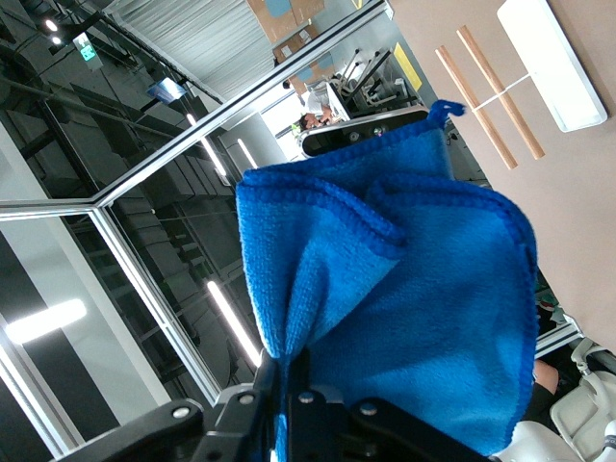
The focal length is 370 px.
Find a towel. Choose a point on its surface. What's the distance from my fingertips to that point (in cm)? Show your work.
Where the fingertips would meet: at (285, 368), depth ≈ 16.4 cm
Towel: at (423, 318), depth ≈ 14.9 cm
Ahead = object depth - fingertip depth = 14.9 - 16.4 = -1.5 cm
Right of the fingertips ≈ 5.6 cm
Down from the fingertips ≈ -2.5 cm
Straight-line distance = sqrt(ahead^2 + right^2 + down^2) = sqrt((-1.5)^2 + 5.6^2 + (-2.5)^2) = 6.3 cm
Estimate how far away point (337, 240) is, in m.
0.136
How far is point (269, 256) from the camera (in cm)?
13.6
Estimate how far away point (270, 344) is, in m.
0.141
